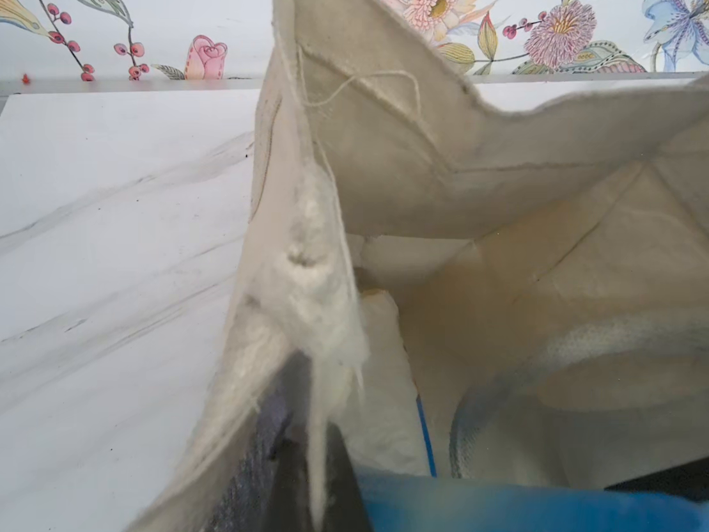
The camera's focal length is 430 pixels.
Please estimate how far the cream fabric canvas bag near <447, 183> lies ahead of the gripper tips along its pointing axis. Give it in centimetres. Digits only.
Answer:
12.8
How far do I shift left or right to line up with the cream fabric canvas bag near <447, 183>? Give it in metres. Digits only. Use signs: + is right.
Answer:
0.063
